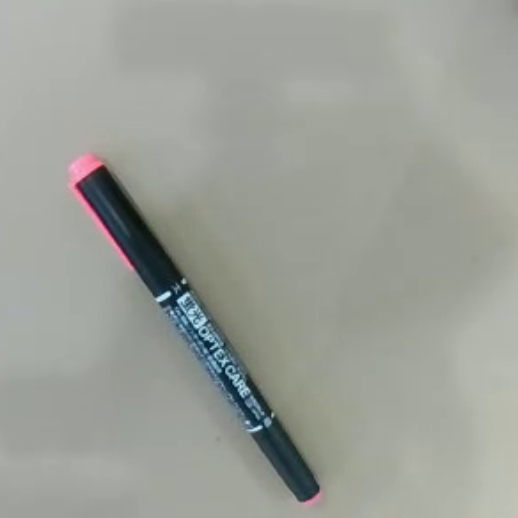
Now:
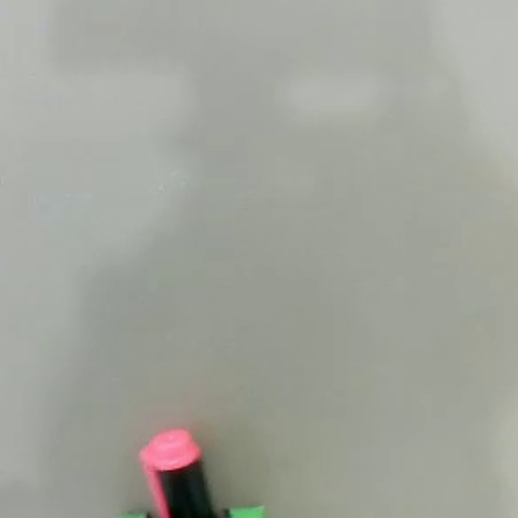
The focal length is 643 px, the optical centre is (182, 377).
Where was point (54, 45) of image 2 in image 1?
out of view
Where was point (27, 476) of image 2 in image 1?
[1, 261]
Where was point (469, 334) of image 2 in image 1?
[247, 12]
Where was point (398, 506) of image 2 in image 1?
[273, 161]
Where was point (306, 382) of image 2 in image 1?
[148, 98]
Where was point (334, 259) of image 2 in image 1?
[124, 12]
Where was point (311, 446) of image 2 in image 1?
[177, 141]
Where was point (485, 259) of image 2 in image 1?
out of view
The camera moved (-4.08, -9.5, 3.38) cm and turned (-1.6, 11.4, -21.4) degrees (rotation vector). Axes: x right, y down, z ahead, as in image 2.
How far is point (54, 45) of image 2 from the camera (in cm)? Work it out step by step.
Match in image 1: out of view, so can't triangulate
Depth: about 12.0 cm
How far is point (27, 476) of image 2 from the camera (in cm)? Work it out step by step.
Match in image 1: (1, 261)
Lens distortion: too large to triangulate
Depth: about 15.6 cm
